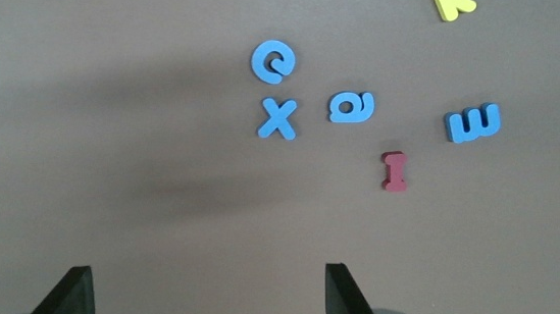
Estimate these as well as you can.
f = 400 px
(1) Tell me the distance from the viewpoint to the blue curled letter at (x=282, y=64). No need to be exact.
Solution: Close to 30 centimetres.
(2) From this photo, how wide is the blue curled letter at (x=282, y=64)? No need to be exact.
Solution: I'd estimate 3 centimetres.
